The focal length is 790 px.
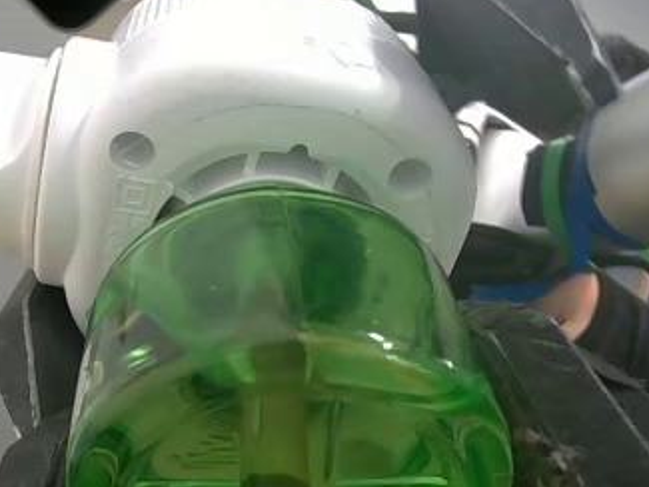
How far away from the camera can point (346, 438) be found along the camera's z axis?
7.4cm

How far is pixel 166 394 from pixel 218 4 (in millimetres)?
61

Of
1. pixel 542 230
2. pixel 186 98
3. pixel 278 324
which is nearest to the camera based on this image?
pixel 278 324

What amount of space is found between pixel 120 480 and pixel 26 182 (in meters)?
0.06

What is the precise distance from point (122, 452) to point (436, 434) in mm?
29

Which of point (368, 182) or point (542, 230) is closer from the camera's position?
point (368, 182)

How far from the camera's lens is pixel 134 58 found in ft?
0.34

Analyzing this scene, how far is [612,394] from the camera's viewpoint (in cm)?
7.9

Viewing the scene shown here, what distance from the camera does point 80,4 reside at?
0.15m

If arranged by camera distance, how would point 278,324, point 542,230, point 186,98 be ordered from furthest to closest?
point 542,230
point 186,98
point 278,324

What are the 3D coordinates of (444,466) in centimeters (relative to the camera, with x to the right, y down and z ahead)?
(1.1, 2.1, 7.5)

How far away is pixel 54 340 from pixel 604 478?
8.2cm

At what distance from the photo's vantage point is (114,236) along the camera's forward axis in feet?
0.35

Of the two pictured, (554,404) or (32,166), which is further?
(32,166)

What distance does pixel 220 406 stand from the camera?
70 mm

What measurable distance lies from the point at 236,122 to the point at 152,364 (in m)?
0.04

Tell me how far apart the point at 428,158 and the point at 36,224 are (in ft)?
0.19

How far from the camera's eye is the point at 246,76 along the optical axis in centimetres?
9.9

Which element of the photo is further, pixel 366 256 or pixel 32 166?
pixel 32 166

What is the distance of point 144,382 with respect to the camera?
0.07 m

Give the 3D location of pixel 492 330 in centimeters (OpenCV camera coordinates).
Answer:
(1.8, 1.0, 9.0)

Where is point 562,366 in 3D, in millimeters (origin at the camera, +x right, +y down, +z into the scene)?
(24, 13, 82)

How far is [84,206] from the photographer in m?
0.11
